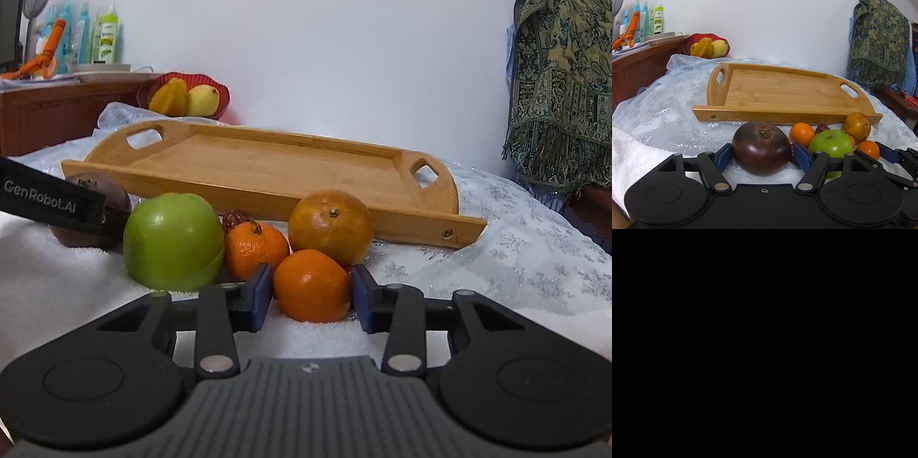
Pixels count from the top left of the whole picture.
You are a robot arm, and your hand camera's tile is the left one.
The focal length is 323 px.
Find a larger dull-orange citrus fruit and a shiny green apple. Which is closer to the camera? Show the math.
Larger dull-orange citrus fruit: pixel (331, 223), depth ≈ 18.2 cm
Shiny green apple: pixel (173, 242), depth ≈ 14.5 cm
Comparison: 14.5 < 18.2
Closer: shiny green apple
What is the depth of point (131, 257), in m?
0.148
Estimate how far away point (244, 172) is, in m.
0.330
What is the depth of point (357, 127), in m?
0.796
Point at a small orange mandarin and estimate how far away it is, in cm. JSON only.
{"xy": [311, 286], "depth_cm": 12.8}
